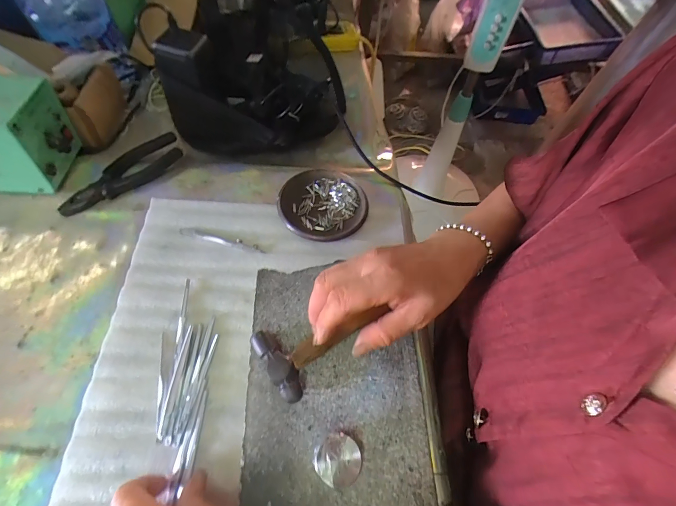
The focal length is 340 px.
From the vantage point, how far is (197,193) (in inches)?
17.75

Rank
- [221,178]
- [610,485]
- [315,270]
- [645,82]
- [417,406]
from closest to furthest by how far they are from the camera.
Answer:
[610,485] → [645,82] → [417,406] → [315,270] → [221,178]

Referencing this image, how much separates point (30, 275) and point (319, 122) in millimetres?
403

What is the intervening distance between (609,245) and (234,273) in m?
0.344

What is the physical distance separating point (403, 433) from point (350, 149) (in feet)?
1.266

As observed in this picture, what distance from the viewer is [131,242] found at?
0.400 meters

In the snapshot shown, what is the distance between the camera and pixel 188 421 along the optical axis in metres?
0.312

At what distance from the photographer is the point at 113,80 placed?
500 mm

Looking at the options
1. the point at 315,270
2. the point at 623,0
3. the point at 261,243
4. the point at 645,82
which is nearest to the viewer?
the point at 645,82

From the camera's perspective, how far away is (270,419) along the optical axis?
0.896ft

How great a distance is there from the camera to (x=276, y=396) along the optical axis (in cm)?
28.2

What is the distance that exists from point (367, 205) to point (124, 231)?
0.303 m

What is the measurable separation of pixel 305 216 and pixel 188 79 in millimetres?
238

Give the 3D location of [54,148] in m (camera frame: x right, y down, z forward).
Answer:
(-0.353, -0.130, 0.418)

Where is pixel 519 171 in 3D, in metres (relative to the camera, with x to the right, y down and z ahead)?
(0.190, -0.086, 0.354)

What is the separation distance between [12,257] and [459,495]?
21.62 inches

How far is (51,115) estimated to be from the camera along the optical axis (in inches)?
16.33

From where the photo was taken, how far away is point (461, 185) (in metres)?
1.130

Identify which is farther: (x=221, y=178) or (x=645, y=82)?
(x=221, y=178)

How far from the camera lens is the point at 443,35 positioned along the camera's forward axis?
4.172 feet

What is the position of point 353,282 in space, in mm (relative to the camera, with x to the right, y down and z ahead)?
(11, 21, 248)

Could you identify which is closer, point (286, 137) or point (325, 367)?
point (325, 367)

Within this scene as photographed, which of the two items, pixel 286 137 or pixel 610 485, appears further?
pixel 286 137
